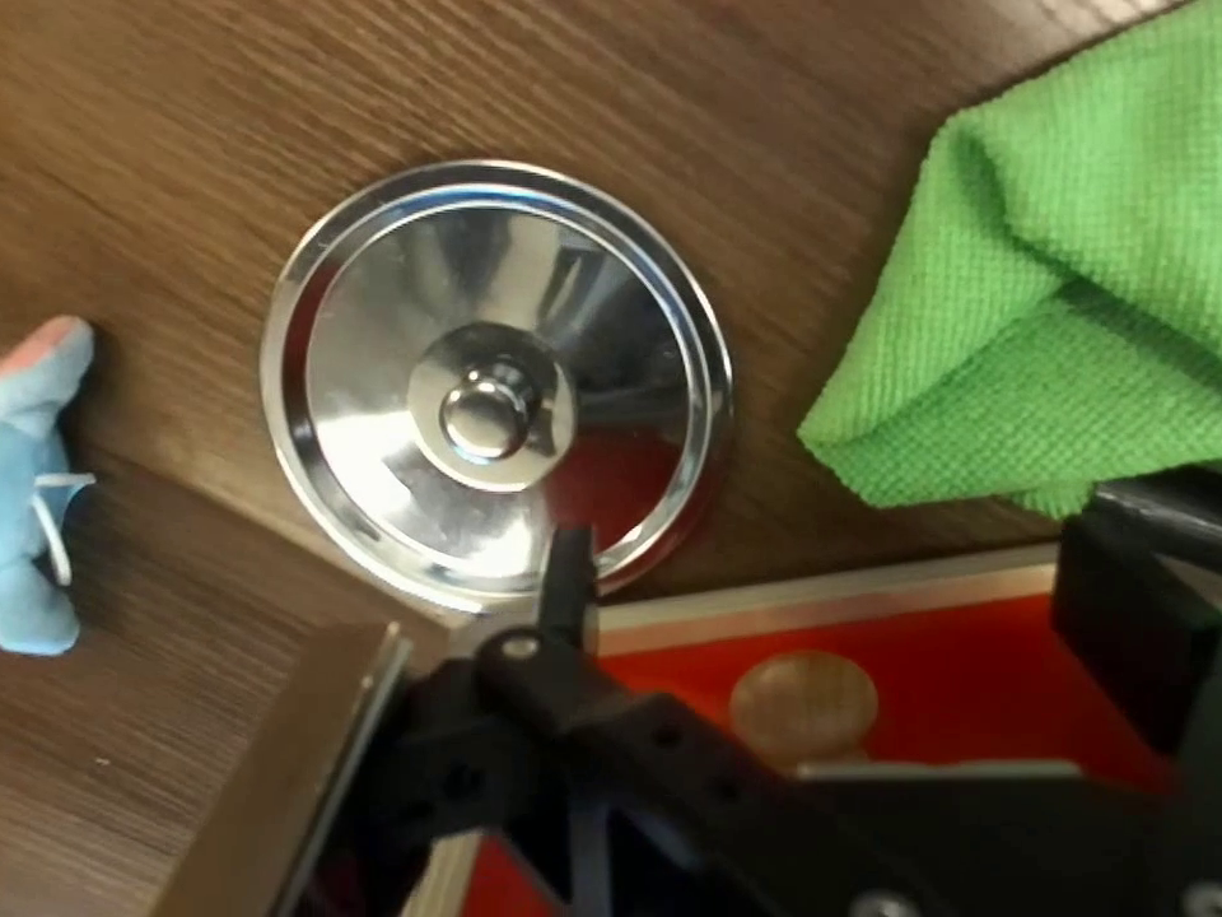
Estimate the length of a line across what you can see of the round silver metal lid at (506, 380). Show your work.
Physical span ≈ 10.0 cm
Edge pixels: (266, 418), (724, 346)
Apparent span = √((724 - 266)² + (418 - 346)²) = 464 px
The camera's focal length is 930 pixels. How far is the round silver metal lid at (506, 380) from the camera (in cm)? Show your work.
Depth = focal length × physical span / apparent span = 930 × 10.0 / 464 = 20.0 cm
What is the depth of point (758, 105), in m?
0.17
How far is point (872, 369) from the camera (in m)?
0.18
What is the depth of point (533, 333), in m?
0.19
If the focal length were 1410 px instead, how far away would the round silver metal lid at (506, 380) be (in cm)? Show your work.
Depth = focal length × physical span / apparent span = 1410 × 10.0 / 464 = 30.4 cm
